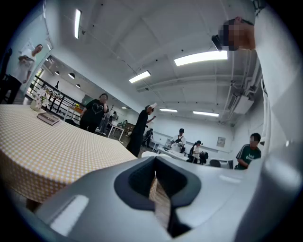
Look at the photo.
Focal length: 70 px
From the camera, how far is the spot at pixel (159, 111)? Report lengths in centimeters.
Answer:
560.0 cm.
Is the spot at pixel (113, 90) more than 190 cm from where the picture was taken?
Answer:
Yes.
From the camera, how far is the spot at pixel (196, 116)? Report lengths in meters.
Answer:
4.202 m.
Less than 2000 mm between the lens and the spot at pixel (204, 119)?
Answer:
No.
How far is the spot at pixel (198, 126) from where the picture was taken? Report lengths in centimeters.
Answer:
417.1 cm.
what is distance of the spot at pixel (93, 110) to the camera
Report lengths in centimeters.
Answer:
149.2 cm.
